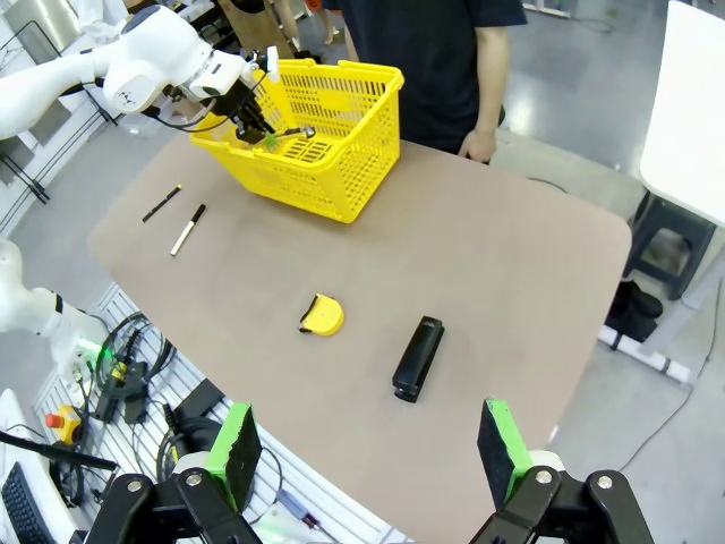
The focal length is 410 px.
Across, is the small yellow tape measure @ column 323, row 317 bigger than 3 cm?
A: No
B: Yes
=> B: Yes
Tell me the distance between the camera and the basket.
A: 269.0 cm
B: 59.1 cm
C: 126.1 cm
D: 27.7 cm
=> B: 59.1 cm
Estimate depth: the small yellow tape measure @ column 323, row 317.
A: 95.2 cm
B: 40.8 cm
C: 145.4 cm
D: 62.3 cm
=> D: 62.3 cm
